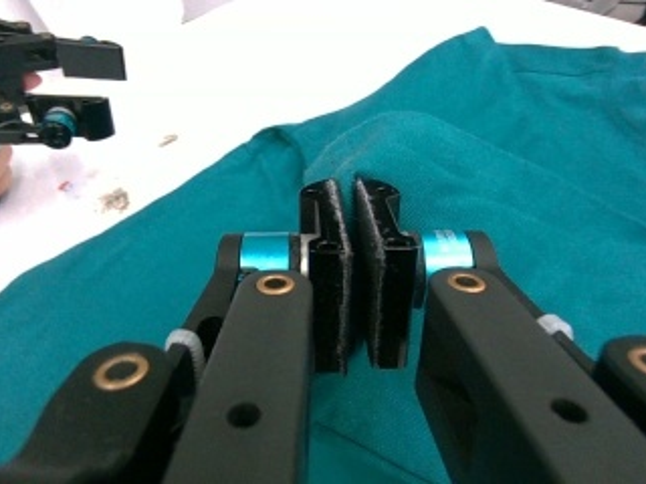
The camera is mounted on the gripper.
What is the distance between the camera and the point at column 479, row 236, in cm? Roughly 9.4cm.
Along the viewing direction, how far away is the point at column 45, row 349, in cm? It's 21.3cm away.
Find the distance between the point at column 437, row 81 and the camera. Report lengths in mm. Estimated at 287mm.
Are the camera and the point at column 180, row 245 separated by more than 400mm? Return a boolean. false
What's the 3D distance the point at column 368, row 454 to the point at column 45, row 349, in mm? Close to 164mm.
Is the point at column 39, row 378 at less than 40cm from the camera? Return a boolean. true
